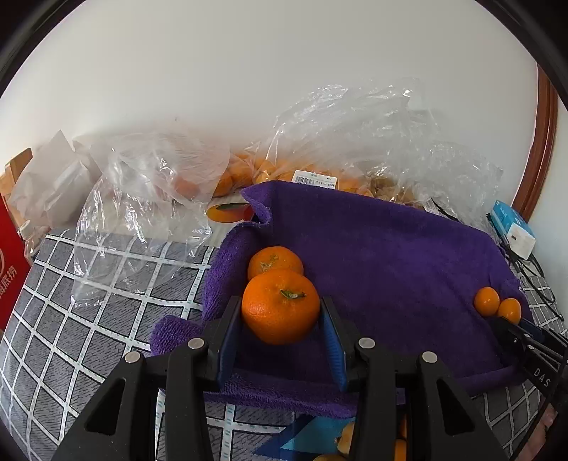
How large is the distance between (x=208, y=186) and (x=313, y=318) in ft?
0.535

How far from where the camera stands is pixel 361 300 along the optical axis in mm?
164

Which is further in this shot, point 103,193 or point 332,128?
point 332,128

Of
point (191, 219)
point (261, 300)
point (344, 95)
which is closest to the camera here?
point (261, 300)

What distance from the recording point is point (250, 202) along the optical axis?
0.193 metres

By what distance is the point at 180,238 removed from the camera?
0.187 meters

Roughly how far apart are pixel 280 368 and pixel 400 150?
13.22 inches

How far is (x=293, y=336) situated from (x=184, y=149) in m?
0.243

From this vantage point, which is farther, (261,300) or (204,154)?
(204,154)

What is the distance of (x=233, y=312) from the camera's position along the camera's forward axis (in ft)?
0.323

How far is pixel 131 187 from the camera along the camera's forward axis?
194mm

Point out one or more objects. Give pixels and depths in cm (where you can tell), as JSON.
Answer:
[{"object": "stemmed mandarin", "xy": [280, 312], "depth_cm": 9.8}, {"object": "red box", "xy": [9, 255]}, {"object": "purple towel", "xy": [391, 248], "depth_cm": 21.5}]

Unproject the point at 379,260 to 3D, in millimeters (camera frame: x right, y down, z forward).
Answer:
(97, 14, 200)

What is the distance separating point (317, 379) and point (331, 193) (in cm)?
18.4

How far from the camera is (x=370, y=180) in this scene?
0.289 m

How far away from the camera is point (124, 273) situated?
160 mm

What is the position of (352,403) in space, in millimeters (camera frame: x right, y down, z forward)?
(35, 76, 81)

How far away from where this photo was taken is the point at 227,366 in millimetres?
75
